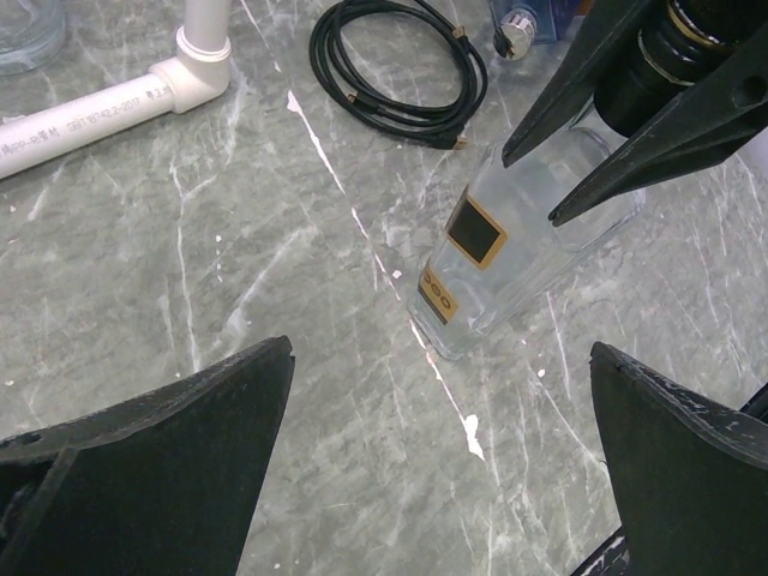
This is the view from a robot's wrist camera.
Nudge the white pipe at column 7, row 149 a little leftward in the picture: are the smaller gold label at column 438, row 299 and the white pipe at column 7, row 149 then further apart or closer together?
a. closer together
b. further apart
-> b
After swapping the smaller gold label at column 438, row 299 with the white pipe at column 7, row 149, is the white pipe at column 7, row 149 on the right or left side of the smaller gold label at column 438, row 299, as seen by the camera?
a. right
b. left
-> a
